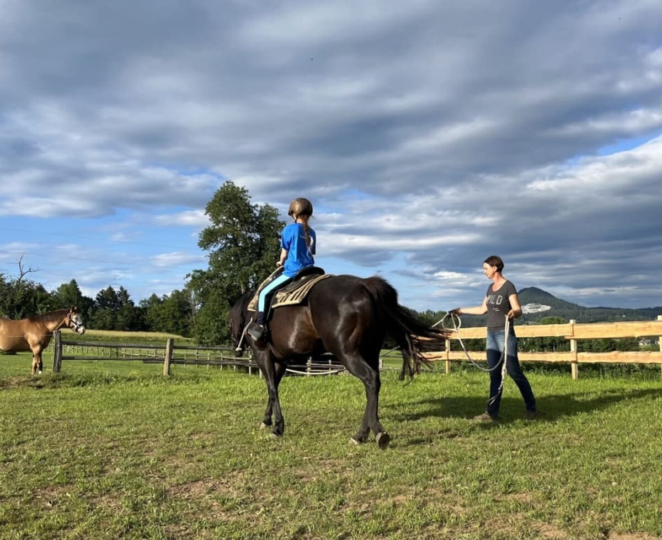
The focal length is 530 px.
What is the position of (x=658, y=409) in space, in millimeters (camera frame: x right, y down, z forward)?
(4845, 2061, 7852)

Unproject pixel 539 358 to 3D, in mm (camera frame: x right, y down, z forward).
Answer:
(4968, 2120, 12625)

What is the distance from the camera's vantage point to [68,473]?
5047 mm

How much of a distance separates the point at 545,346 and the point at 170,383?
69.2 ft

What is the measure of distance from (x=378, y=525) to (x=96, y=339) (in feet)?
214

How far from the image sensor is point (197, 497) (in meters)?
4.29

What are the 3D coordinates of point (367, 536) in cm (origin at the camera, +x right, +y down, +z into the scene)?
(24, 172, 342)

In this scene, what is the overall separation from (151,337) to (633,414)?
236ft

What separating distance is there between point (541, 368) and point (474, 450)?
41.5 feet

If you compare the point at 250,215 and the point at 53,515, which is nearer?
the point at 53,515

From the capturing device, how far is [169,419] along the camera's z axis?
26.4 ft

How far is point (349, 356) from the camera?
6.10 meters

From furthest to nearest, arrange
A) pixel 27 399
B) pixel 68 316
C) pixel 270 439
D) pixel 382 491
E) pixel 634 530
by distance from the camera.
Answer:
pixel 68 316
pixel 27 399
pixel 270 439
pixel 382 491
pixel 634 530

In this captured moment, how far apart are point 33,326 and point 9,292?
47.5 metres

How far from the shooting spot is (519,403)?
8.85 meters

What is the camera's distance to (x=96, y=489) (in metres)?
4.51

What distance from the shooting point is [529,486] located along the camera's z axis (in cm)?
427

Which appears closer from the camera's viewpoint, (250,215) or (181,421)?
(181,421)

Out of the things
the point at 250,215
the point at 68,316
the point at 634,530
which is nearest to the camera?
the point at 634,530

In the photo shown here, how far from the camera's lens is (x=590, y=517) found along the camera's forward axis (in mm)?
3615

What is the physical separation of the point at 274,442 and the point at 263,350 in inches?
53.9

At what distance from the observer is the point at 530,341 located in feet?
85.0
